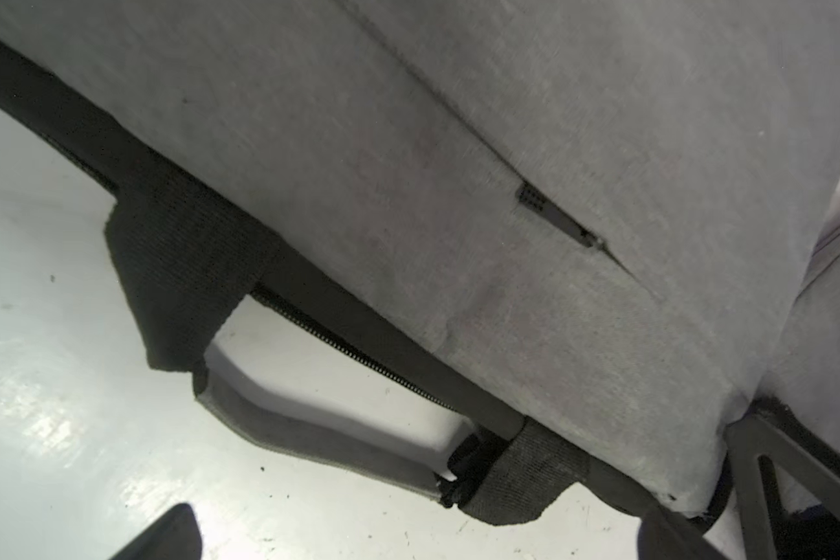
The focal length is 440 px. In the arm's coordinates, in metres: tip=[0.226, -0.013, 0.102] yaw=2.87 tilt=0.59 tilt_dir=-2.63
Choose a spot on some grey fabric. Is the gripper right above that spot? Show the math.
Grey fabric: at (373, 59)
Going straight down, the gripper lands at: (333, 403)
Gap right in the picture ≈ 0.003 m
Gap up in the picture ≈ 0.111 m
Picture right, in the arm's axes = (cos(yaw), sin(yaw)) = (cos(2.87), sin(2.87)) = (-0.963, 0.268)
Picture up, in the arm's axes = (-sin(yaw), cos(yaw)) = (-0.268, -0.963)
Move = gap right × picture right + gap up × picture up = 0.003 × (-0.963, 0.268) + 0.111 × (-0.268, -0.963) = (-0.033, -0.106) m
New position = tip + move = (0.226, -0.013) + (-0.033, -0.106) = (0.193, -0.119) m
Distance to move = √((-0.033)² + (-0.106)²) = 0.111 m
Lined up (within 0.02 m)? 0.111 ≥ 0.02, so no
